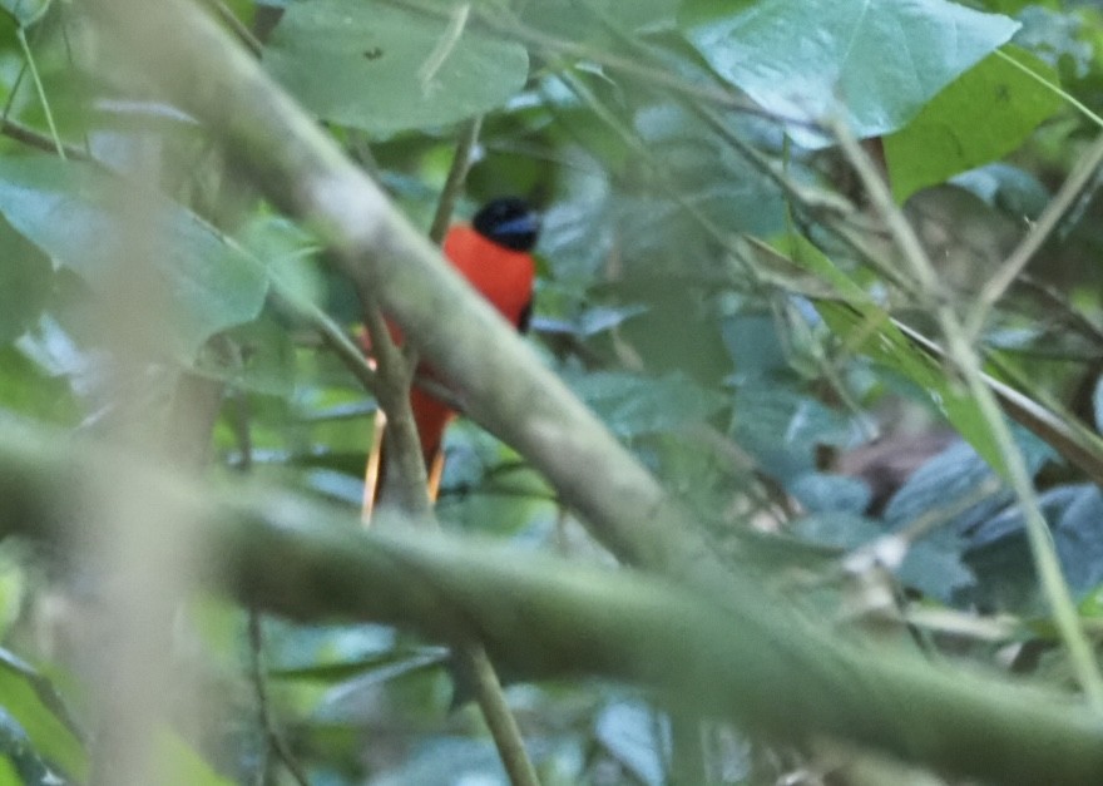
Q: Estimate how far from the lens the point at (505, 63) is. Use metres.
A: It's 1.203 m away.
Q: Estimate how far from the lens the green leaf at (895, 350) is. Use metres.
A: It's 1.212 m away.
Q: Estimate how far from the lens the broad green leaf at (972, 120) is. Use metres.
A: It's 1.282 m away.
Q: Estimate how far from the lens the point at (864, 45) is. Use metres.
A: It's 1.190 m away.
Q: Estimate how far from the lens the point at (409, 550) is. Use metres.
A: It's 0.812 m away.
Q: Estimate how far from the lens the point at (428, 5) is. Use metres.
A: It's 1.226 m away.
